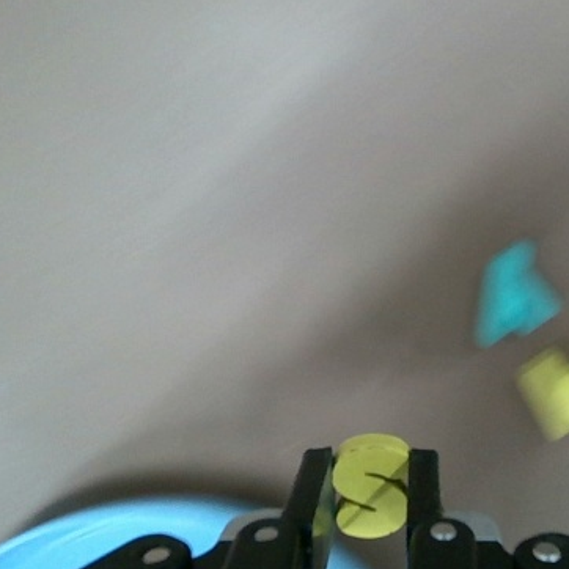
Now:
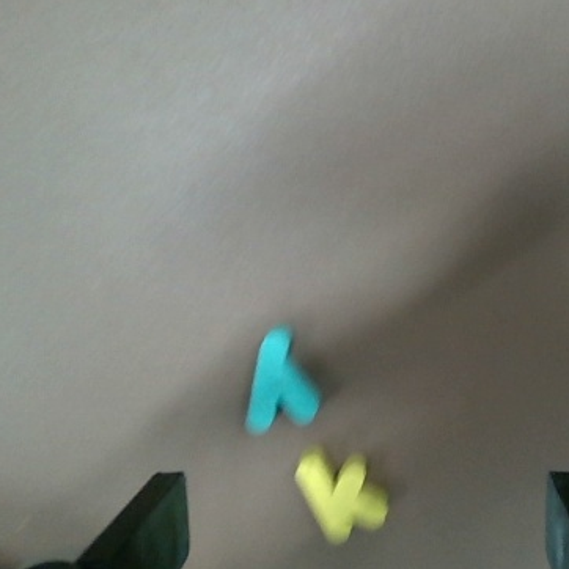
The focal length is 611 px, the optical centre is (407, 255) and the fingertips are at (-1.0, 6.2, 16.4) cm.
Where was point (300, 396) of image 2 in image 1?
[536, 306]
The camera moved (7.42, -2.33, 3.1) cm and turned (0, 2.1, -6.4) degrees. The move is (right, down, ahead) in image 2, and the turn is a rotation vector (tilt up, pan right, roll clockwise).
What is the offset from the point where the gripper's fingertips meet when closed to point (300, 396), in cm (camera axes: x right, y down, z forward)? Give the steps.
In image 1: (536, 306)
Lens distortion: small
Without the rotation = (536, 306) rotated by (0, -2.1, 6.4) degrees = (506, 318)
Shift in x = 506 - 300 = 206 px
Pixels from centre = 506 - 407 = 99 px
Depth = (focal length * move right - pixels from centre * move ahead) / shift = (611 * 7.42 - 99 * 3.1) / 206 = (4533.62 - 306.9) / 206 = 4226.72 / 206 = 20.5 cm
Right of the camera = (x - centre x) * depth / focal length = (300 - 407) * 20.5 / 611 = -3.6 cm
Down from the camera = (y - centre y) * depth / focal length = (396 - 255) * 20.5 / 611 = 4.7 cm
From the fingertips = (right, down, depth) - fingertips = (-3.6, 4.7, 20.5) - (-1.0, 6.2, 16.4) = (-2.6, -1.5, 4.1) cm
Would the fingertips close on that exact spot? no
